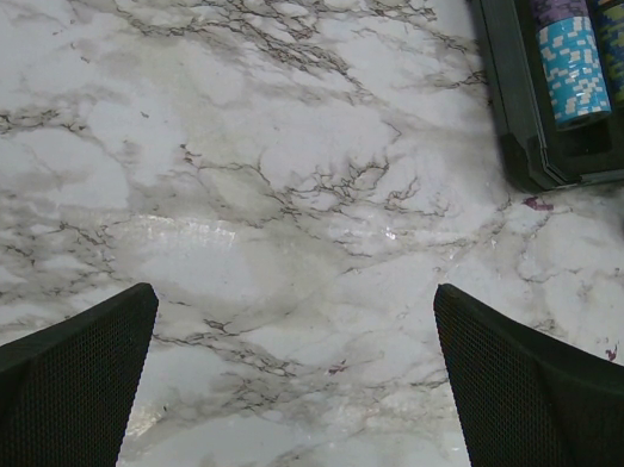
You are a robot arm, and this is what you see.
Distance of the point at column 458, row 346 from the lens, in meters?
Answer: 0.127
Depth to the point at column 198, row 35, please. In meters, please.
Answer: 0.333
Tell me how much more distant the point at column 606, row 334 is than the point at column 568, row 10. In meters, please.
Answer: 0.052
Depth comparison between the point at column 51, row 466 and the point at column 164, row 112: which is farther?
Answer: point at column 164, row 112
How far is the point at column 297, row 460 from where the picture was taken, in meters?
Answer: 0.310
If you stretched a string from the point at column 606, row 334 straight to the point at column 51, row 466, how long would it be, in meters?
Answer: 0.397
